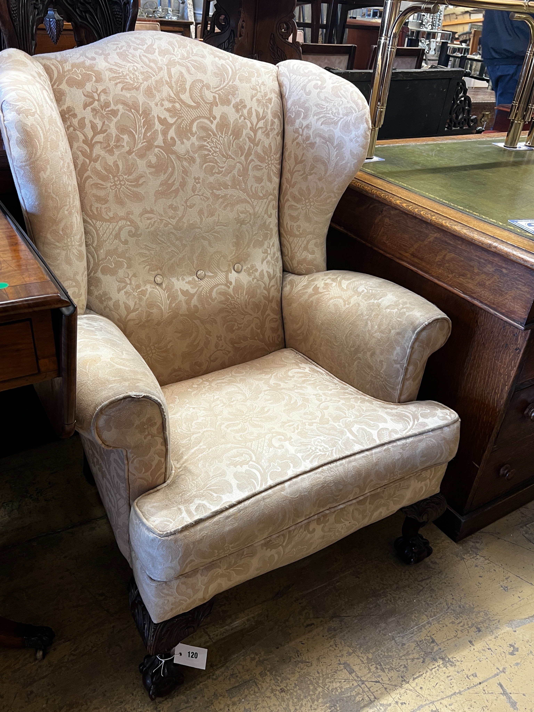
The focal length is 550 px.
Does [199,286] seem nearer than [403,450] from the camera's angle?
No

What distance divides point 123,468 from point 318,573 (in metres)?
0.63

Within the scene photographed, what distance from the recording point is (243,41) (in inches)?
66.4

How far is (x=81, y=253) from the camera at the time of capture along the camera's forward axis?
1.06 meters

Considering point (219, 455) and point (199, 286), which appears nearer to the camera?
point (219, 455)

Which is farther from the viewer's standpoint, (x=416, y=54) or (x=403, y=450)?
(x=416, y=54)

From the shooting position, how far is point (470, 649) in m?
1.15

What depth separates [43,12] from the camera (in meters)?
1.13

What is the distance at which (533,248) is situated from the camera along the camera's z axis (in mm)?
1096

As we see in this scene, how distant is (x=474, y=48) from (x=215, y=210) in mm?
5777

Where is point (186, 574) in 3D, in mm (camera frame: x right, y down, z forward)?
(-131, 356, 896)

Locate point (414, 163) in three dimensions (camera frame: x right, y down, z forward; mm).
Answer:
(428, -559, 1594)

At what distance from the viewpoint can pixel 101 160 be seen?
1.08 meters

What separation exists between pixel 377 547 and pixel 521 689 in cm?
40

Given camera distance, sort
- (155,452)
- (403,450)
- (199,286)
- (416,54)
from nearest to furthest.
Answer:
1. (155,452)
2. (403,450)
3. (199,286)
4. (416,54)

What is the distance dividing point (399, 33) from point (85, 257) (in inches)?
38.2

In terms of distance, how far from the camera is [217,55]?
1.19 metres

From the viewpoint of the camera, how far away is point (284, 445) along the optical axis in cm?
101

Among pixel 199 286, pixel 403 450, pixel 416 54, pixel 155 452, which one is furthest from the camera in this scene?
pixel 416 54

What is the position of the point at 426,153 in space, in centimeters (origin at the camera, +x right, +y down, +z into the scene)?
(50, -63, 170)

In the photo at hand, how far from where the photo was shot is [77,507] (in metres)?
1.41

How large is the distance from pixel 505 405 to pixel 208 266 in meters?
0.73

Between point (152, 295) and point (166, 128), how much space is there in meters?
0.35
